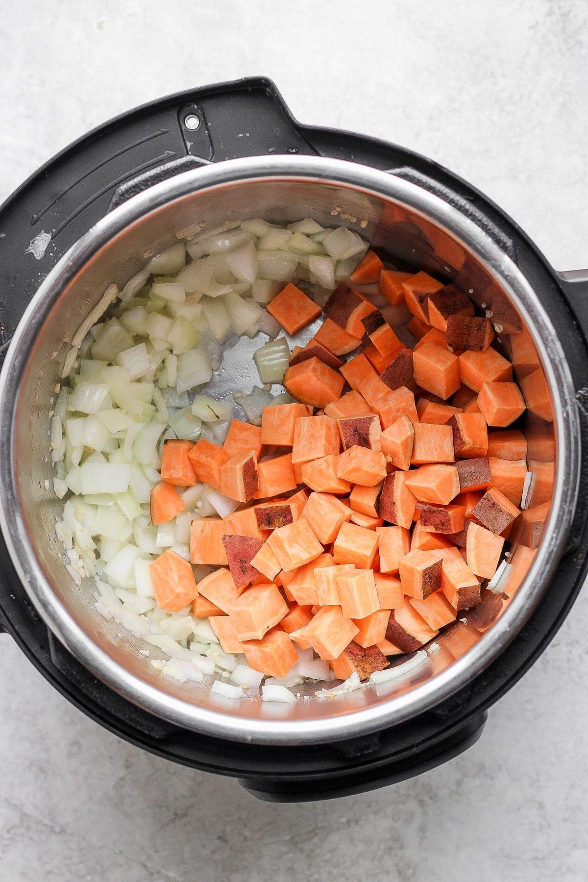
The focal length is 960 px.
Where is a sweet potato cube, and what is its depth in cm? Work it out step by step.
Pixel: (326, 632)
Edge pixels: (296, 642), (355, 624)
Size in the image = √((355 - 296)² + (642 - 624)²) = 62 px
Real size ≈ 2.6 cm
Distance from the camera = focal length × real size / size in the image = 960 × 2.6 / 62 = 40.3 cm
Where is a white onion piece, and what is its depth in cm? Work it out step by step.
Pixel: (400, 669)
Edge pixels: (370, 682), (428, 657)
Size in the image = √((428 - 370)² + (682 - 657)²) = 63 px
Real size ≈ 2.5 cm
Distance from the camera = focal length × real size / size in the image = 960 × 2.5 / 63 = 38.1 cm
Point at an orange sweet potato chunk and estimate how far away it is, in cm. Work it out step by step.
Pixel: (173, 581)
Edge pixels: (166, 551), (179, 609)
Size in the image = √((179 - 166)² + (609 - 551)²) = 59 px
Real size ≈ 2.6 cm
Distance from the camera = focal length × real size / size in the image = 960 × 2.6 / 59 = 42.3 cm
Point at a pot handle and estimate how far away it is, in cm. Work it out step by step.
Pixel: (368, 774)
Edge pixels: (253, 796), (478, 737)
Size in the image = √((478 - 253)² + (796 - 737)²) = 233 px
Real size ≈ 9.1 cm
Distance from the camera = focal length × real size / size in the image = 960 × 9.1 / 233 = 37.5 cm
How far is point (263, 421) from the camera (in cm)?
42.5
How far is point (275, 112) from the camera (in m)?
0.35
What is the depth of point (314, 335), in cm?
43.3
